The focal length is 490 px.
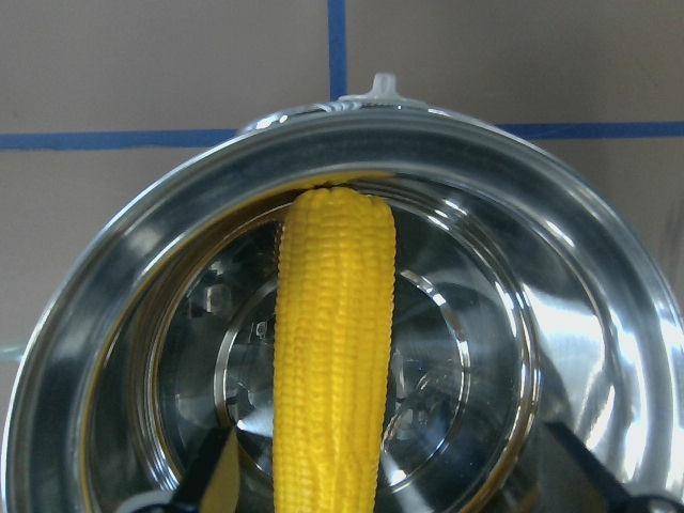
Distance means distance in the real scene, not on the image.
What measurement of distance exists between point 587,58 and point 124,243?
297 mm

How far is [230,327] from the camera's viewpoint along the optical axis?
0.248 meters

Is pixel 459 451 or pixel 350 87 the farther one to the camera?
pixel 350 87

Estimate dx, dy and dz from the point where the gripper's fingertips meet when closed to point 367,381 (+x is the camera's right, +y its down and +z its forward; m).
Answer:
(-0.003, -0.005, 0.052)

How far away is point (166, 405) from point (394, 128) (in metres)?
0.162

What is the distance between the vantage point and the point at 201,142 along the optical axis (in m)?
0.281

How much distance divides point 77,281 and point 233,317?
0.105 metres

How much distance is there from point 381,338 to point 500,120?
0.171m

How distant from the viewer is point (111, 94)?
27.2cm

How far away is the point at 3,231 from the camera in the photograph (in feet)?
0.884

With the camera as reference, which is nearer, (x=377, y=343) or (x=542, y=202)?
(x=542, y=202)

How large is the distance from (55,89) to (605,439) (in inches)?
12.67

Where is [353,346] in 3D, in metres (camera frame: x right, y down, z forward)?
(0.003, 0.038, 0.206)

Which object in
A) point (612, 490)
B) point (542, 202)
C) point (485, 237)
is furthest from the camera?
point (485, 237)

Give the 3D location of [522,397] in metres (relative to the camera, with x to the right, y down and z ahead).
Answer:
(0.089, 0.072, 0.250)

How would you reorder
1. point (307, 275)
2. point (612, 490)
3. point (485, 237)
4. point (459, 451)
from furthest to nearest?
point (459, 451) > point (485, 237) > point (307, 275) > point (612, 490)

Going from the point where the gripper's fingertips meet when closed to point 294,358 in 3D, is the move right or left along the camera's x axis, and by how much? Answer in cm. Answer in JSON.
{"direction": "left", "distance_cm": 3.4}

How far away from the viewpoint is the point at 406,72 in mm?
295

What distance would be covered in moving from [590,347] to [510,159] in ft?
0.305

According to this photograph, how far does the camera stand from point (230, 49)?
0.916 feet

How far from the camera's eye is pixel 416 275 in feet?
0.841

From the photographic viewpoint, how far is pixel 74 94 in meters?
0.269

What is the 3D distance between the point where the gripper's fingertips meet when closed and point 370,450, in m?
0.066

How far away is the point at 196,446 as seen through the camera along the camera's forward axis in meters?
0.236

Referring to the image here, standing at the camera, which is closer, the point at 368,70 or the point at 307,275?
the point at 307,275

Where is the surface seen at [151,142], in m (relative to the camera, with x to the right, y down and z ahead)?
(-0.110, -0.063, 0.277)

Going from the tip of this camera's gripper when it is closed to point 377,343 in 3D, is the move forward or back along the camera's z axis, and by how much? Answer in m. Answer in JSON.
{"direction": "forward", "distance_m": 0.052}
